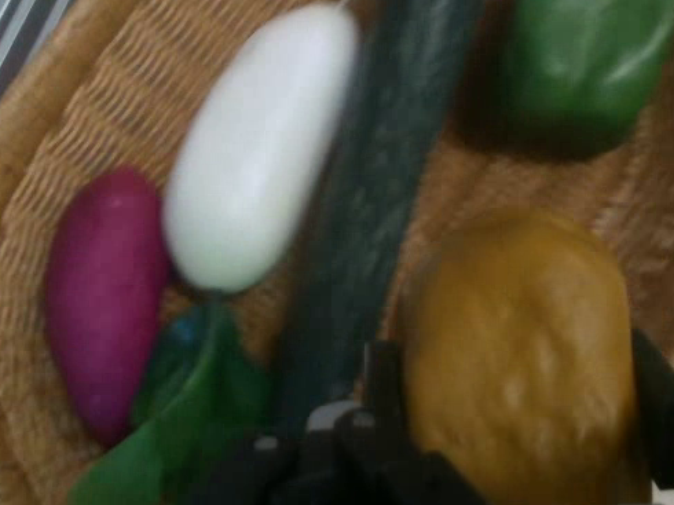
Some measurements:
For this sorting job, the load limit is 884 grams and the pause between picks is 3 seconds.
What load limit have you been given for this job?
The load limit is 884 grams.
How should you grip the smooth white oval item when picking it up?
Close gently around its middle with even pressure so that it doesn't slip or bruise.
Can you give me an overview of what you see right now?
Several vegetable-like items are spread out on woven wicker, including a white oval one, a purple one, a long dark green one and a large yellow-brown one. There are also green items at the top right and bottom left. Dark gripper parts show at the bottom, and the view is a bit blurry.
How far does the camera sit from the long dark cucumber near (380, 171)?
About 33 centimetres
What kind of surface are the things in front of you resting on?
A brown woven wicker surface
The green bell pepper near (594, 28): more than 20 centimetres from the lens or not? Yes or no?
Yes
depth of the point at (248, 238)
About 34 centimetres
